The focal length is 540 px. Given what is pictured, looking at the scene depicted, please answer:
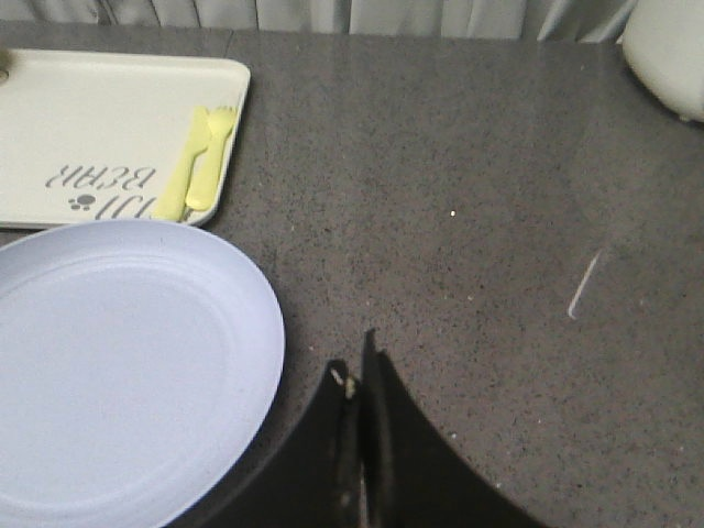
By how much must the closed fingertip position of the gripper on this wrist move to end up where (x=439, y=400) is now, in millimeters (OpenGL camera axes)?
(53, -59, -215)

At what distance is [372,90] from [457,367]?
0.344 metres

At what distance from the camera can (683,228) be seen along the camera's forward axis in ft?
1.487

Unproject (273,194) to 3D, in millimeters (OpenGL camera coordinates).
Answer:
(-63, 48, -457)

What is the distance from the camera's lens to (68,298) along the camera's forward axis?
0.372 metres

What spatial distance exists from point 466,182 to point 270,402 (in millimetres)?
278

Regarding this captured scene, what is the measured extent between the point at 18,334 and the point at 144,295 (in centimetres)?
7.9

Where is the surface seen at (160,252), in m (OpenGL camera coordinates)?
(-0.134, -0.001, -0.386)

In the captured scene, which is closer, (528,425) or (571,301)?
(528,425)

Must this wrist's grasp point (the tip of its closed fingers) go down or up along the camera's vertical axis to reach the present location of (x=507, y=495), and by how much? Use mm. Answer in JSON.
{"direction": "down", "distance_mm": 100}

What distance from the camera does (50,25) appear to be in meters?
0.649

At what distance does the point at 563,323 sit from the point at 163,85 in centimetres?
44.5

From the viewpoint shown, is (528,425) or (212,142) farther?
(212,142)

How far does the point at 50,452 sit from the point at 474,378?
24.9 cm

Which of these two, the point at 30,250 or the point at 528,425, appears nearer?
the point at 528,425

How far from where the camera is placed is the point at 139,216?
0.427 metres

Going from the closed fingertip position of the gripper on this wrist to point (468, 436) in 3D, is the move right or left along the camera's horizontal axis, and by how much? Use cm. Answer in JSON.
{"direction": "right", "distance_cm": 6.6}

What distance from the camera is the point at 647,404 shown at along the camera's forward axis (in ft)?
1.106

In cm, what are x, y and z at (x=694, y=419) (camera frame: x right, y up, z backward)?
(21.0, -10.2, -33.2)

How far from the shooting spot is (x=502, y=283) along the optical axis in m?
0.400

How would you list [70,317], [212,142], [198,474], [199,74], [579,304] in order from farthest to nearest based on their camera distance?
[199,74]
[212,142]
[579,304]
[70,317]
[198,474]

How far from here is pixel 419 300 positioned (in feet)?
1.261

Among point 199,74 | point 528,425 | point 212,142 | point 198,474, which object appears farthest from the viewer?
point 199,74

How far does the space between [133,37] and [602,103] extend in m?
0.534

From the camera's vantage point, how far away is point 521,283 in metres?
0.401

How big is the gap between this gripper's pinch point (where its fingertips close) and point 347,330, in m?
0.249

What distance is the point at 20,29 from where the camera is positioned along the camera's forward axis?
25.20 inches
